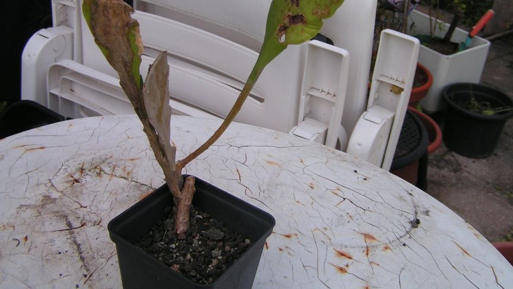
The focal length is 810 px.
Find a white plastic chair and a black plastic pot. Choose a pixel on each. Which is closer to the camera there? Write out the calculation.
White plastic chair: pixel (200, 24), depth ≈ 153.1 cm
Black plastic pot: pixel (472, 122), depth ≈ 209.6 cm
Comparison: 153.1 < 209.6
Answer: white plastic chair
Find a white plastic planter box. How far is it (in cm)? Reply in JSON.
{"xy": [447, 63], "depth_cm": 218.1}
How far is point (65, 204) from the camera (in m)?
1.17
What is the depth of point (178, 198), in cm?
100.7
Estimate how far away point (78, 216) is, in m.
1.15
